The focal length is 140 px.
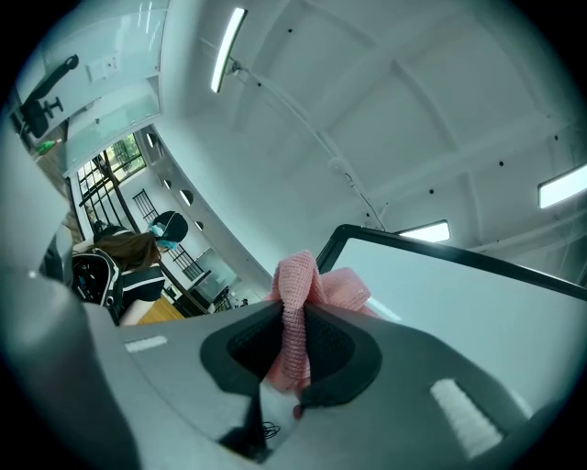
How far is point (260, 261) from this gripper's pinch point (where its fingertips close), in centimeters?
236.7

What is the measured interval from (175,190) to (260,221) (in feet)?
21.662

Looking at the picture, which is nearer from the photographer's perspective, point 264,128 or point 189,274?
point 264,128

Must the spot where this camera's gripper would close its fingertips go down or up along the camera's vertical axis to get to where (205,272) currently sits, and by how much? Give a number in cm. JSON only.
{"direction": "down", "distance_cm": 211.7}

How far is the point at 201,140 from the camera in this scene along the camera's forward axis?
7.368 feet

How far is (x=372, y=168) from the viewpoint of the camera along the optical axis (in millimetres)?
1712

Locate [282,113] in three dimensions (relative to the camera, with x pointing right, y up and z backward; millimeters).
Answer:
(-208, 1988, -1885)

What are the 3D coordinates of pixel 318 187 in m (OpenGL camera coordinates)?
(0.452, 0.833, -2.486)

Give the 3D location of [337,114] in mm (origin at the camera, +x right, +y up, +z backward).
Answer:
(584, 1620, -1511)

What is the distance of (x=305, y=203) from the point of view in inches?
114.74

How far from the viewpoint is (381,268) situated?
0.140 m

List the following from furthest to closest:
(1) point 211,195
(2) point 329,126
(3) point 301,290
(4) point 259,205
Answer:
(4) point 259,205 → (1) point 211,195 → (2) point 329,126 → (3) point 301,290

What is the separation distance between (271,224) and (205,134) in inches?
96.70

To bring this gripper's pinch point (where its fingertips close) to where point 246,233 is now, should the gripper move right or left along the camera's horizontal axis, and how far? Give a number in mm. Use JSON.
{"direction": "left", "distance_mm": 841}

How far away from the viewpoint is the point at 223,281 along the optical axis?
7071 millimetres

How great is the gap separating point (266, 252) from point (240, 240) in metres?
0.518

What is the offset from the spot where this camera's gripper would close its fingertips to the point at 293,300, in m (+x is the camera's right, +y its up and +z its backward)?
(0.006, 0.001, 0.008)

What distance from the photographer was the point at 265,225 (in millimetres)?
2638

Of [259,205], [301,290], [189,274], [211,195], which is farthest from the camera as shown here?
[189,274]

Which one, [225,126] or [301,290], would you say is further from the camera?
[225,126]

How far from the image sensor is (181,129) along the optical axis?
2011mm

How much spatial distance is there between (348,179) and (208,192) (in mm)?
2214

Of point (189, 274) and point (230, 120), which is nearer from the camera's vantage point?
point (230, 120)

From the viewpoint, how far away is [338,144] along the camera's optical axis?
5.876ft

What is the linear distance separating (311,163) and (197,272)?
299.61 inches

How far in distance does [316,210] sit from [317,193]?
1.338 feet

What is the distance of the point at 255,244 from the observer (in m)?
2.399
